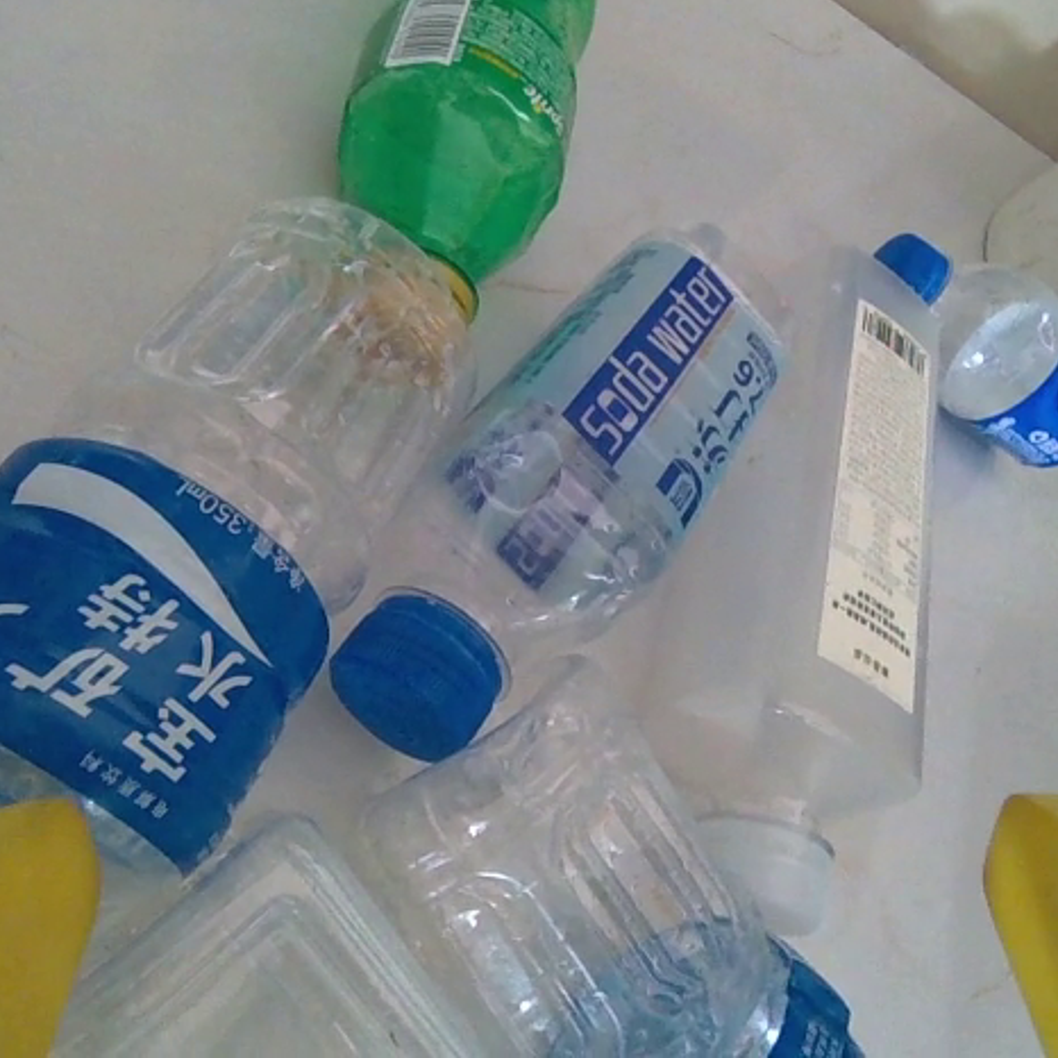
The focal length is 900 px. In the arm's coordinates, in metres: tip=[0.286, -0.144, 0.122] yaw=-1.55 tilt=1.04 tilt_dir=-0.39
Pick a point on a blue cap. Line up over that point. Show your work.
Blue cap: at (418, 670)
Where the gripper would land: (341, 879)
Gap right in the image ~ 0.018 m
Gap up in the image ~ 0.038 m
Image right, in the arm's axes = (cos(yaw), sin(yaw)) = (cos(-1.55), sin(-1.55)) = (0.021, -1.000)
Image up, in the arm's axes = (-sin(yaw), cos(yaw)) = (1.000, 0.021)
Move = gap right * image right + gap up * image up = 0.018 * (0.021, -1.000) + 0.038 * (1.000, 0.021) = (0.038, -0.017) m
New position = tip + move = (0.286, -0.144) + (0.038, -0.017) = (0.324, -0.161) m
Distance to move = sqrt(0.038**2 + (-0.017)**2) = 0.042 m
Lined up before moving (within 0.02 m)? 0.042 >= 0.02, so no
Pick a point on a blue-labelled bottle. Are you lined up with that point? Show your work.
Blue-labelled bottle: at (559, 500)
Where the gripper would land: (341, 879)
Gap right in the image ~ 0.041 m
Gap up in the image ~ 0.074 m
Image right, in the arm's axes = (cos(yaw), sin(yaw)) = (cos(-1.55), sin(-1.55)) = (0.021, -1.000)
Image up, in the arm's axes = (-sin(yaw), cos(yaw)) = (1.000, 0.021)
Move = gap right * image right + gap up * image up = 0.041 * (0.021, -1.000) + 0.074 * (1.000, 0.021) = (0.075, -0.039) m
New position = tip + move = (0.286, -0.144) + (0.075, -0.039) = (0.361, -0.183) m
Distance to move = sqrt(0.075**2 + (-0.039)**2) = 0.085 m
Lined up (within 0.02 m)? 0.085 >= 0.02, so no
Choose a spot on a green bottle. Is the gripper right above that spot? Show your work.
Green bottle: at (464, 91)
Where the gripper would land: (341, 879)
Gap right in the image ~ 0.013 m
Gap up in the image ~ 0.174 m
Image right, in the arm's axes = (cos(yaw), sin(yaw)) = (cos(-1.55), sin(-1.55)) = (0.021, -1.000)
Image up, in the arm's axes = (-sin(yaw), cos(yaw)) = (1.000, 0.021)
Move = gap right * image right + gap up * image up = 0.013 * (0.021, -1.000) + 0.174 * (1.000, 0.021) = (0.174, -0.009) m
New position = tip + move = (0.286, -0.144) + (0.174, -0.009) = (0.460, -0.153) m
Distance to move = sqrt(0.174**2 + (-0.009)**2) = 0.174 m
Lined up (within 0.02 m)? 0.174 >= 0.02, so no
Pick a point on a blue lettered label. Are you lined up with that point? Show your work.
Blue lettered label: at (101, 616)
Where the gripper would land: (341, 879)
Gap right in the image ~ -0.041 m
Gap up in the image ~ 0.031 m
Image right, in the arm's axes = (cos(yaw), sin(yaw)) = (cos(-1.55), sin(-1.55)) = (0.021, -1.000)
Image up, in the arm's axes = (-sin(yaw), cos(yaw)) = (1.000, 0.021)
Move = gap right * image right + gap up * image up = -0.041 * (0.021, -1.000) + 0.031 * (1.000, 0.021) = (0.030, 0.042) m
New position = tip + move = (0.286, -0.144) + (0.030, 0.042) = (0.316, -0.102) m
Distance to move = sqrt(0.030**2 + 0.042**2) = 0.052 m
Lined up (within 0.02 m)? 0.052 >= 0.02, so no
